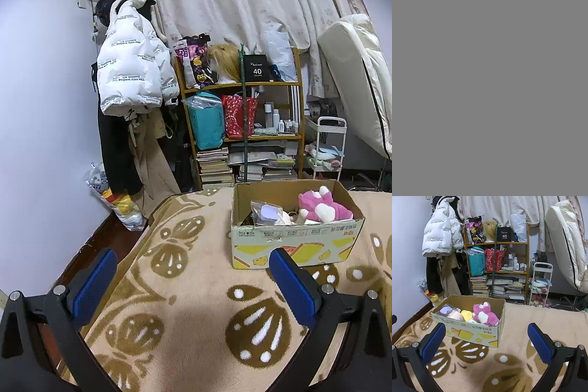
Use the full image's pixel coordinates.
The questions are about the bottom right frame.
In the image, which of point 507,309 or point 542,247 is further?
point 542,247

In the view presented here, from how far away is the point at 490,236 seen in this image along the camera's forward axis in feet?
3.04

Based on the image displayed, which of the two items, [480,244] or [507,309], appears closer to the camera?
[507,309]

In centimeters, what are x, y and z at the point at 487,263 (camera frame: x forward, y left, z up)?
(103.4, 2.6, 33.6)

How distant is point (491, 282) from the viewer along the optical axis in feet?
3.77

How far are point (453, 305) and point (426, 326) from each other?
190mm

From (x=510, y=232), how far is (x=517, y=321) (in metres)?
0.86

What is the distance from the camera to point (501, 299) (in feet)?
1.18

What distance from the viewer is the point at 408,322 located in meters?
0.87

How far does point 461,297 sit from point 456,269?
86.1cm

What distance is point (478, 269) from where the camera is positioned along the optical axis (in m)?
1.04

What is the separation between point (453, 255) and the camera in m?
1.04

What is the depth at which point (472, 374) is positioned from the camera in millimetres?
213

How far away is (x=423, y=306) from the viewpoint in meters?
1.13

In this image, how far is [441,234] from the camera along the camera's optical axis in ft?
2.19

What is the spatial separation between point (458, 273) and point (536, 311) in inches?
40.59

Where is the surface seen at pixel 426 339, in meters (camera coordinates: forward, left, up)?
(0.066, 0.056, -0.041)

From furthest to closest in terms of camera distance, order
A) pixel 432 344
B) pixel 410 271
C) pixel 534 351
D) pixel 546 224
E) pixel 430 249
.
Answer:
pixel 410 271, pixel 546 224, pixel 430 249, pixel 534 351, pixel 432 344

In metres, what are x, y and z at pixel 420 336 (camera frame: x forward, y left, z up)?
(0.340, 0.323, -0.197)

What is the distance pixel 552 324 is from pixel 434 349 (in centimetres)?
45.4

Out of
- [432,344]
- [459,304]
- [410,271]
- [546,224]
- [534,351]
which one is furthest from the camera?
[410,271]

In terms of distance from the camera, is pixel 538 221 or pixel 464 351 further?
pixel 538 221

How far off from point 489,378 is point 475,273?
100.8cm
